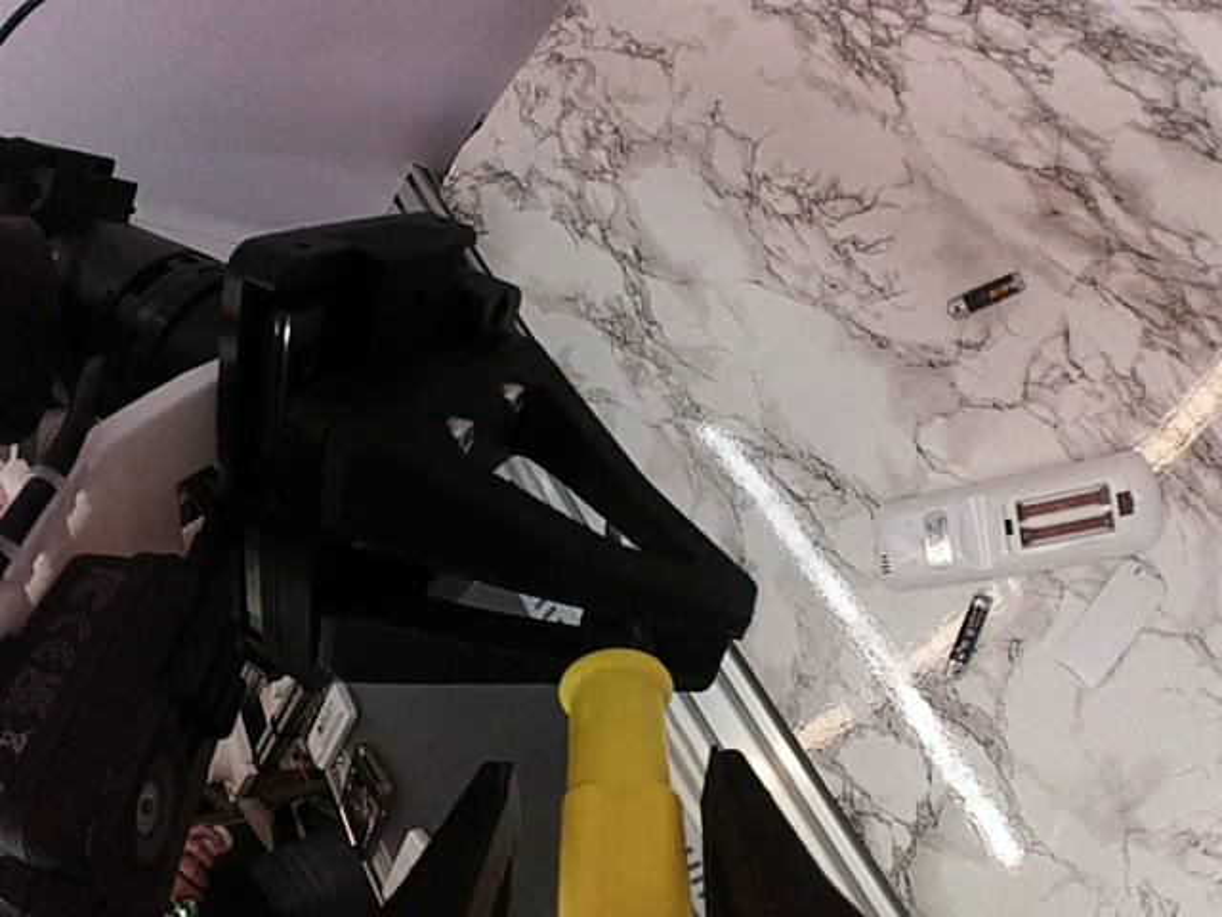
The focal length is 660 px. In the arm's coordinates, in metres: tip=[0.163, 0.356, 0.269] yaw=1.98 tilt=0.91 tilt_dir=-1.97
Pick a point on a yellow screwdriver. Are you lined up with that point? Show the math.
Yellow screwdriver: pixel (623, 755)
Going straight down, the gripper lands at: (610, 783)
Gap right in the picture ≈ 0.008 m
Gap up in the picture ≈ 0.008 m
Picture right, in the arm's axes = (cos(yaw), sin(yaw)) = (cos(1.98), sin(1.98)) = (-0.398, 0.917)
Picture up, in the arm's axes = (-sin(yaw), cos(yaw)) = (-0.917, -0.398)
Move = gap right * picture right + gap up * picture up = 0.008 * (-0.398, 0.917) + 0.008 * (-0.917, -0.398) = (-0.011, 0.004) m
Target = tip + move = (0.163, 0.356) + (-0.011, 0.004) = (0.152, 0.360) m
Length of the move = sqrt((-0.011)^2 + 0.004^2) = 0.012 m
Lined up (within 0.02 m)? 0.012 < 0.02, so yes
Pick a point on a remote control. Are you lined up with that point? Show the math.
Remote control: pixel (1012, 526)
Going straight down, the gripper lands at: (610, 783)
Gap right in the picture ≈ 0.036 m
Gap up in the picture ≈ 0.042 m
Picture right, in the arm's axes = (cos(yaw), sin(yaw)) = (cos(1.98), sin(1.98)) = (-0.398, 0.917)
Picture up, in the arm's axes = (-sin(yaw), cos(yaw)) = (-0.917, -0.398)
Move = gap right * picture right + gap up * picture up = 0.036 * (-0.398, 0.917) + 0.042 * (-0.917, -0.398) = (-0.053, 0.016) m
Target = tip + move = (0.163, 0.356) + (-0.053, 0.016) = (0.110, 0.372) m
Length of the move = sqrt((-0.053)^2 + 0.016^2) = 0.055 m
Lined up (within 0.02 m)? 0.055 >= 0.02, so no
